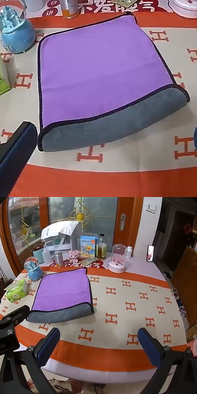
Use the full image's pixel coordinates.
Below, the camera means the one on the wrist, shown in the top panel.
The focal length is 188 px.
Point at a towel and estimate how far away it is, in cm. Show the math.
Position in the image: (99, 75)
Endpoints: (39, 99), (166, 65)
Span in the image = √((166 - 39)² + (99 - 65)²) = 131 px
Physical span ≈ 29.7 cm
Depth = focal length · physical span / span in the image = 188 · 29.7 / 131 = 42.6 cm
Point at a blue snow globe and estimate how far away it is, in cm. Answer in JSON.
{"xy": [14, 26], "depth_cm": 43.2}
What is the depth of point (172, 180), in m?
0.273
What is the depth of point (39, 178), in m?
0.279
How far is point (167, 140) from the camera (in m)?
0.321
